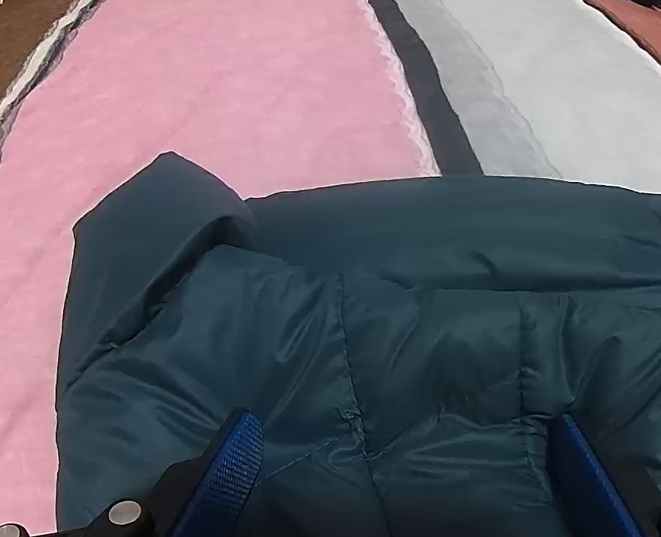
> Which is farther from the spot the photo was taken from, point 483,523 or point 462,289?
point 462,289
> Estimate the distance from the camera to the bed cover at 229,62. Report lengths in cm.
32.6cm
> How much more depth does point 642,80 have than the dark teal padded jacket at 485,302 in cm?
19.7cm
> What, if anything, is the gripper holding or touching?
Possibly touching the padded dark teal fabric
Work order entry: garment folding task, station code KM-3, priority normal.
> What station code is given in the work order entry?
KM-3
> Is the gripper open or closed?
The gripper is open, with its two fingers spread wide apart.
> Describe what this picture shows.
Two blue and black gripper fingers reach over a dark teal, shiny padded item with stitched seams, which lies on a cloth with pink, dark grey, and pale grey or white areas.
